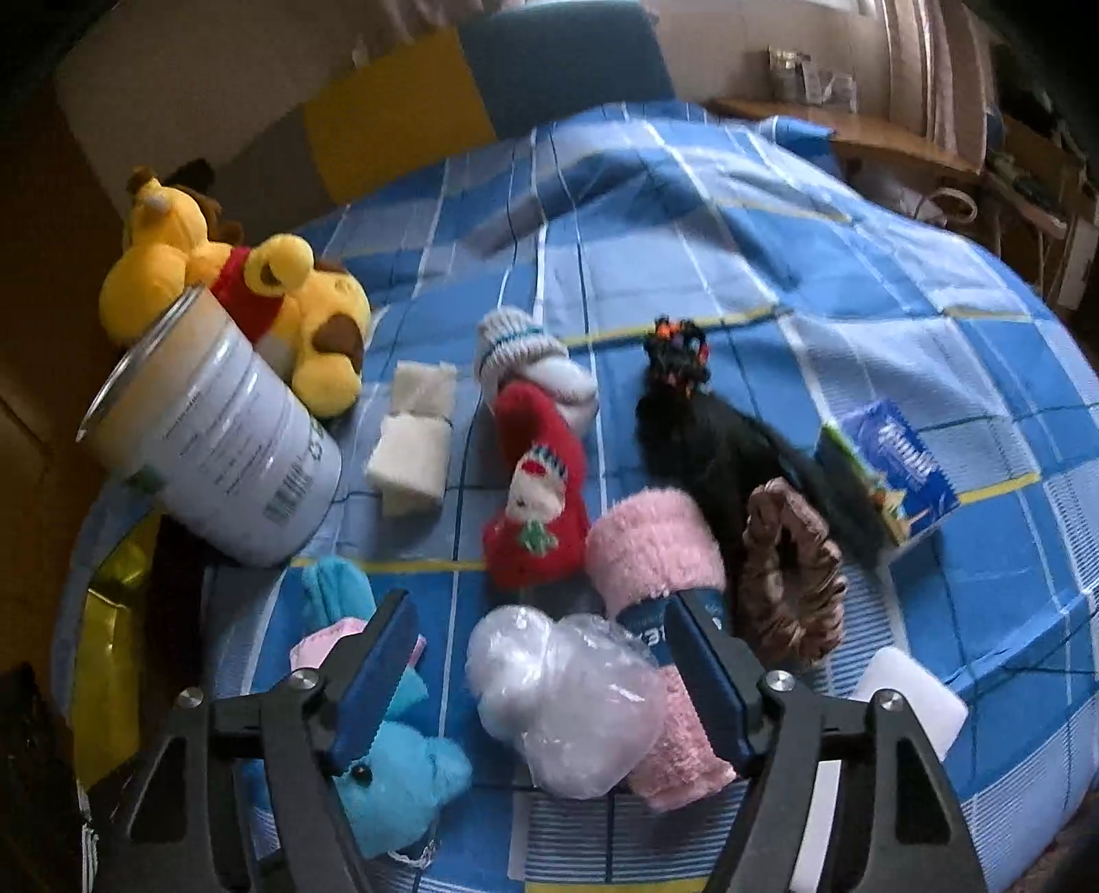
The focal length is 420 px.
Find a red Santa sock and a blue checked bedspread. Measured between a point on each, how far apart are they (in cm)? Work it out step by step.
Red Santa sock: at (536, 540), depth: about 16.5 cm
Blue checked bedspread: at (616, 218), depth: about 36.3 cm
Offset in the image plane: about 29.8 cm
Depth offset = 36.3 - 16.5 = 19.8 cm
Distance = sqrt(offset in the image plane^2 + depth offset^2) = sqrt(29.8^2 + 19.8^2) = 35.8 cm
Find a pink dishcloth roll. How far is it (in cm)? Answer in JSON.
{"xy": [650, 547], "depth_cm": 15.4}
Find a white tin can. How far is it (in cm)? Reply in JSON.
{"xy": [192, 417], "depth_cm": 16.2}
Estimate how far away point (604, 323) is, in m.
0.284
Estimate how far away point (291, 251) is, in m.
0.211
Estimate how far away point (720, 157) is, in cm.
34.0
